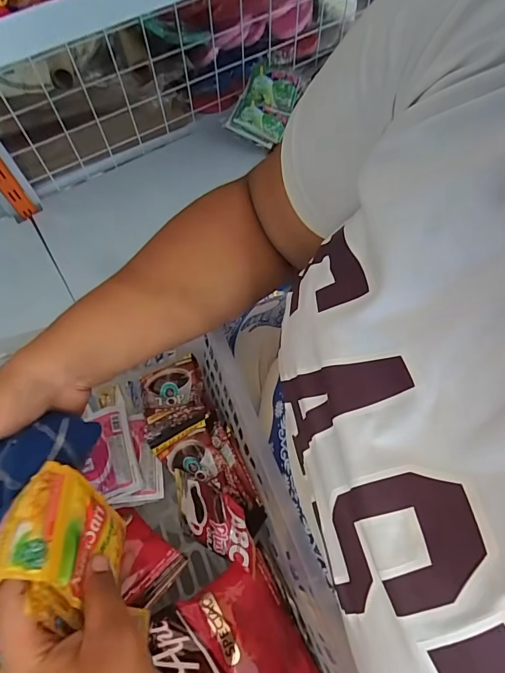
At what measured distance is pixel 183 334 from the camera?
351 millimetres

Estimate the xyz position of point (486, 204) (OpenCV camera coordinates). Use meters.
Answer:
(0.096, -0.054, 0.167)

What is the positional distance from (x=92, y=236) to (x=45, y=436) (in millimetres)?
763

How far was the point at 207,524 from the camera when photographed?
0.405 meters

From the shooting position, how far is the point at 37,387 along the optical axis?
11.94 inches

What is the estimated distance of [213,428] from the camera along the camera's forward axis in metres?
0.429

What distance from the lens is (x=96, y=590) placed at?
0.256 m

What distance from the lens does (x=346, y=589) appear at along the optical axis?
21.7 cm

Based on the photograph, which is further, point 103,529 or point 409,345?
point 103,529

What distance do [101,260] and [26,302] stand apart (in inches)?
8.42

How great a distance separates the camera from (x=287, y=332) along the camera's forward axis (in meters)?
0.276

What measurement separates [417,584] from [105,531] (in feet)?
0.718

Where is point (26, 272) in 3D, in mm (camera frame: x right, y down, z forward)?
(-523, -149, 946)

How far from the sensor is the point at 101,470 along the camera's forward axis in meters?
0.407

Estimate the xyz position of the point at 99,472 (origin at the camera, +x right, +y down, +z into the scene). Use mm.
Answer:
(-152, 135, 407)

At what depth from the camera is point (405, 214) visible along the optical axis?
0.613 ft

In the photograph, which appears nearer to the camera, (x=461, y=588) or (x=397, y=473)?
(x=461, y=588)

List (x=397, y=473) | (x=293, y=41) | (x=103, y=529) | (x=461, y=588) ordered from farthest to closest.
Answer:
(x=293, y=41) > (x=103, y=529) > (x=397, y=473) > (x=461, y=588)

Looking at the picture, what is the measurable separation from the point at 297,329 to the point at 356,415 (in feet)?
0.241

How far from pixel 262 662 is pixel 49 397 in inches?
11.25

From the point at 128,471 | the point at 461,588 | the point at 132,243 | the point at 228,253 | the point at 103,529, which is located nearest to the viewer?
the point at 461,588

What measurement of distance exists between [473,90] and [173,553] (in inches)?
16.84
